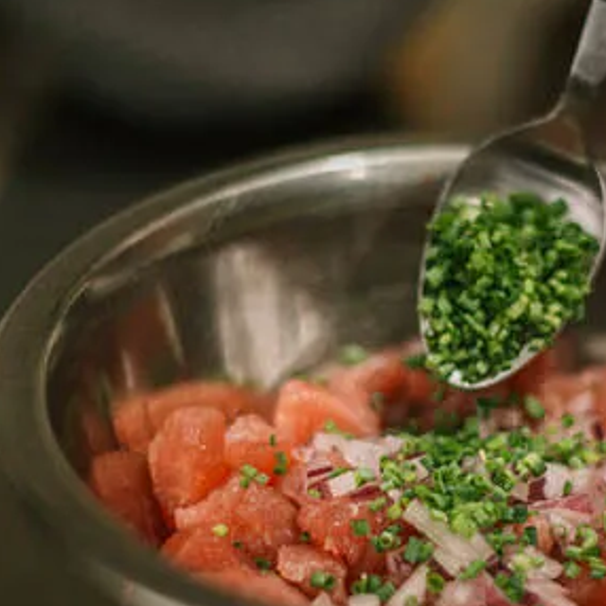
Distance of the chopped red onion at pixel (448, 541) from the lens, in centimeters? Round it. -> It's roughly 52 centimeters from the lens.
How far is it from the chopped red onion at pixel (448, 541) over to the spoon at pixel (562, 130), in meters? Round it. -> Around 0.11 meters, point to point.
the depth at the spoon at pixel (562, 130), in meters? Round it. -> 0.59 meters, roughly.
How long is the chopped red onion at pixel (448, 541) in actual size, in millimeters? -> It comes to about 19 millimeters.
